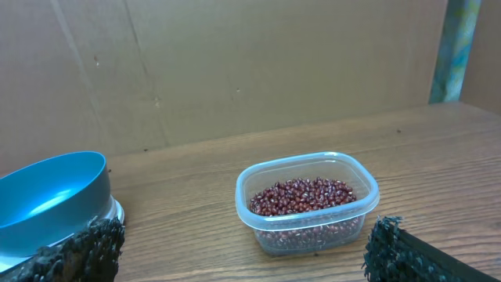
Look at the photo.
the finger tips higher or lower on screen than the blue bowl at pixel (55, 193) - lower
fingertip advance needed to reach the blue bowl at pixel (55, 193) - 25.3 centimeters
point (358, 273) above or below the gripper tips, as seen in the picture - below
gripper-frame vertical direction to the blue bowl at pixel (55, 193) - down
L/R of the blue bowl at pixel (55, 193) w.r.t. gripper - left
